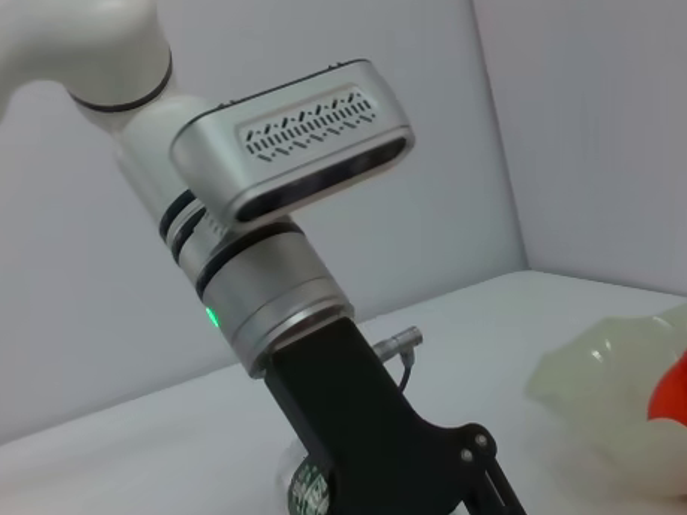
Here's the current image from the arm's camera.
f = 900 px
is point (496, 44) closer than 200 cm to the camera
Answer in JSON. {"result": true}
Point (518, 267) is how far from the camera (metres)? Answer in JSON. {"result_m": 1.031}
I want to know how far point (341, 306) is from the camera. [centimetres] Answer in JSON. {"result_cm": 39.0}
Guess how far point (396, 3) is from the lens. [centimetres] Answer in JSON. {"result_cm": 94.7}
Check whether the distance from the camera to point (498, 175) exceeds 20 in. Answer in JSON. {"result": true}
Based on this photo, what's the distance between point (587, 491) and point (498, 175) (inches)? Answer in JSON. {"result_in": 22.1}
